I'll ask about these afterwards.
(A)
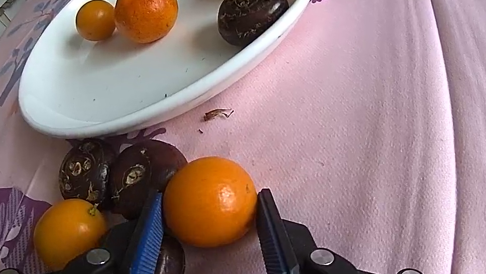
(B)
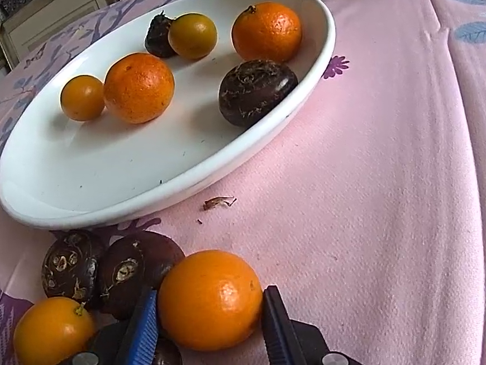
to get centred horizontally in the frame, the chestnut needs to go right.
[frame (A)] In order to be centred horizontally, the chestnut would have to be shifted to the right.
